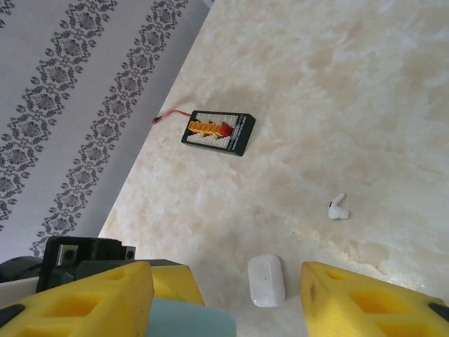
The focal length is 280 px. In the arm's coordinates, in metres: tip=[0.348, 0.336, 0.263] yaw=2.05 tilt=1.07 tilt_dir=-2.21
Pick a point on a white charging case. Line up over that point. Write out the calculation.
White charging case: pixel (267, 289)
Where the gripper would land: (384, 295)
Offset right in the image ≈ -0.117 m
Offset up in the image ≈ 0.010 m
Image right, in the arm's axes = (cos(yaw), sin(yaw)) = (cos(2.05), sin(2.05)) = (-0.461, 0.887)
Image up, in the arm's axes = (-sin(yaw), cos(yaw)) = (-0.887, -0.461)
Move = offset right * image right + offset up * image up = -0.117 * (-0.461, 0.887) + 0.010 * (-0.887, -0.461) = (0.045, -0.108) m
Target = tip + move = (0.348, 0.336) + (0.045, -0.108) = (0.393, 0.228) m
Distance to move = sqrt(0.045^2 + (-0.108)^2) = 0.117 m
Lined up to begin with (within 0.02 m)? 0.117 >= 0.02, so no
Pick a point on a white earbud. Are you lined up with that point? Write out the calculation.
White earbud: pixel (335, 212)
Where the gripper would land: (384, 295)
Offset right in the image ≈ -0.027 m
Offset up in the image ≈ 0.087 m
Image right, in the arm's axes = (cos(yaw), sin(yaw)) = (cos(2.05), sin(2.05)) = (-0.461, 0.887)
Image up, in the arm's axes = (-sin(yaw), cos(yaw)) = (-0.887, -0.461)
Move = offset right * image right + offset up * image up = -0.027 * (-0.461, 0.887) + 0.087 * (-0.887, -0.461) = (-0.065, -0.064) m
Target = tip + move = (0.348, 0.336) + (-0.065, -0.064) = (0.283, 0.272) m
Distance to move = sqrt((-0.065)^2 + (-0.064)^2) = 0.091 m
Lined up (within 0.02 m)? 0.091 >= 0.02, so no
